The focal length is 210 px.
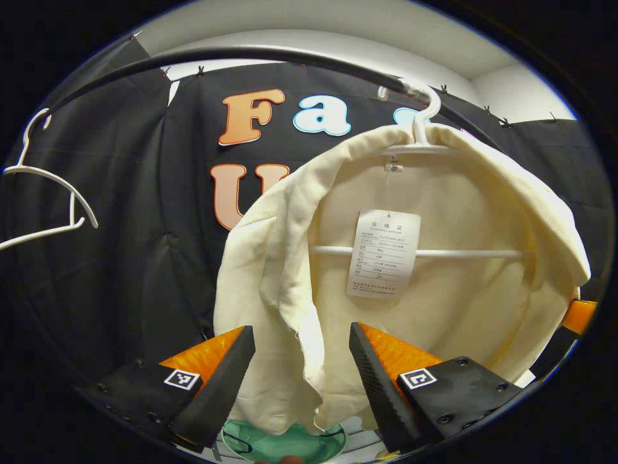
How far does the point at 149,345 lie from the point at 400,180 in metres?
1.057

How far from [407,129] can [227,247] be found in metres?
0.213

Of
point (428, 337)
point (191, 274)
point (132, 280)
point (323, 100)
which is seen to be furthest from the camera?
point (191, 274)

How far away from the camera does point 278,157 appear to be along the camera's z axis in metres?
0.754

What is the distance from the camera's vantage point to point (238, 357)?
97mm

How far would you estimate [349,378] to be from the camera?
0.186 metres

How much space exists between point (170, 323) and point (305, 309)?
0.935 meters

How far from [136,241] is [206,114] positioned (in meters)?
0.720

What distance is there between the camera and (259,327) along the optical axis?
8.37 inches

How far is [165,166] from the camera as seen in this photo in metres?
0.744

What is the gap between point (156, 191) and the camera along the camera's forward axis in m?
0.728

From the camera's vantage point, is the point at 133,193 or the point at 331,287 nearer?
the point at 331,287

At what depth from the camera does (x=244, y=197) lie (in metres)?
0.791

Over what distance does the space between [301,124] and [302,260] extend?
0.777 m

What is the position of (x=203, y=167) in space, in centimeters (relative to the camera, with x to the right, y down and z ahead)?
(-47.4, -33.3, 79.8)

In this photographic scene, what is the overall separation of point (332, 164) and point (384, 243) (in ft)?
0.276

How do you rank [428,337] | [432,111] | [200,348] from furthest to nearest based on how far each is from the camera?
[428,337] > [432,111] > [200,348]

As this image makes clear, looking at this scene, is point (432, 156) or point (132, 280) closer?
point (432, 156)

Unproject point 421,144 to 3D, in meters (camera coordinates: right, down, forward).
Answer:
(0.094, -0.082, 0.138)

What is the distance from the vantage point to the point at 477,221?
0.126 meters

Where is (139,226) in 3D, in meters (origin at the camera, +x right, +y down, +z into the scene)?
(-0.700, -0.028, 0.639)

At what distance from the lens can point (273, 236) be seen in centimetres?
19.1

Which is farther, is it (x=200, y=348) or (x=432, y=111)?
(x=432, y=111)
